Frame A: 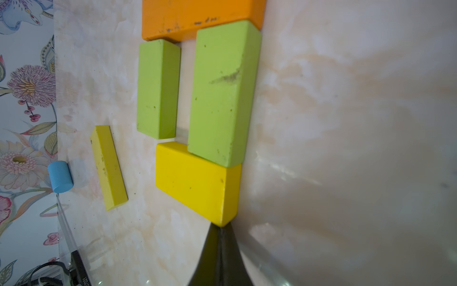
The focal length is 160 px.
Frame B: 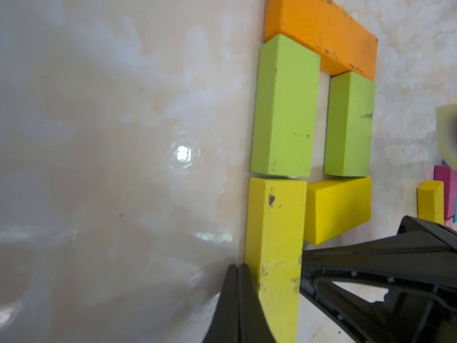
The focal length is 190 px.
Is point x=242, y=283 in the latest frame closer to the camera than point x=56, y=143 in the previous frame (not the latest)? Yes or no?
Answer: Yes
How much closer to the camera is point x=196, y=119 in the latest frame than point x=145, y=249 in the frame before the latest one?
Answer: 78 mm
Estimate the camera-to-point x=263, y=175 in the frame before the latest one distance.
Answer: 81 mm
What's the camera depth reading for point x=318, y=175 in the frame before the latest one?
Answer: 67 mm
